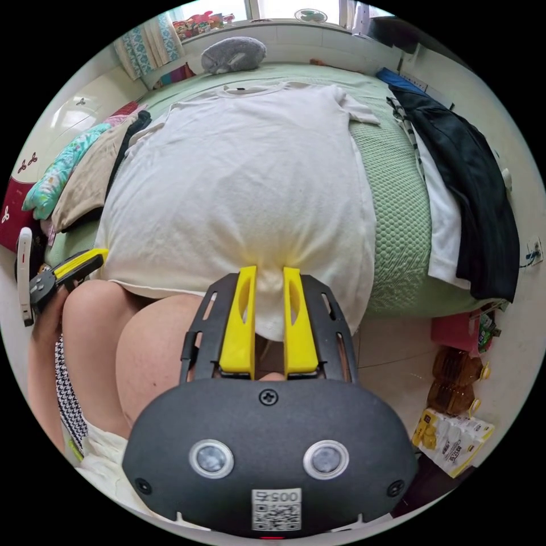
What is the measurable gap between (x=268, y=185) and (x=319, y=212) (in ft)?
0.232

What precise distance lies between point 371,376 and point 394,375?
0.154 metres

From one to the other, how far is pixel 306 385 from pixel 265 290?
130 mm

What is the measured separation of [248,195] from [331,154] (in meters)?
0.132

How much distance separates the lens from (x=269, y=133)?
19.9 cm

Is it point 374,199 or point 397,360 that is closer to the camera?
point 374,199

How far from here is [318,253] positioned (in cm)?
16.3

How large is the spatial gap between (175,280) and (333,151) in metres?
0.285

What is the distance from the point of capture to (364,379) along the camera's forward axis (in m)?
0.585

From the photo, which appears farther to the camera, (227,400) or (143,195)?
(143,195)

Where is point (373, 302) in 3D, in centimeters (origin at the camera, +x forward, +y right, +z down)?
(18.3, 13.1, 3.4)

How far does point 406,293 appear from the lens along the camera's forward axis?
173 mm

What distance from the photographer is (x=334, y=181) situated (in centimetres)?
16.7

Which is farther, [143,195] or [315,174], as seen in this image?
[143,195]

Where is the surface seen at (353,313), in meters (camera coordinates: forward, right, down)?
(0.181, 0.100, 0.047)

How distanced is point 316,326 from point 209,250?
0.498 feet

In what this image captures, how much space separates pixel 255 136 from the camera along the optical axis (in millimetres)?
201

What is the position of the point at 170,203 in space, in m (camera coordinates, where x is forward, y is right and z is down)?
(0.188, -0.149, -0.105)

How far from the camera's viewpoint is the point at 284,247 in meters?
0.167

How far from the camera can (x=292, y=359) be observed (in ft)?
0.204

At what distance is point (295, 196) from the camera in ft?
0.552

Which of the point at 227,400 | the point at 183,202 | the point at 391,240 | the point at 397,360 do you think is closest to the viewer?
the point at 227,400

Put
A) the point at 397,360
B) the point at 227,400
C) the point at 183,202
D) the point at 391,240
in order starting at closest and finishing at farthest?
the point at 227,400 < the point at 391,240 < the point at 183,202 < the point at 397,360
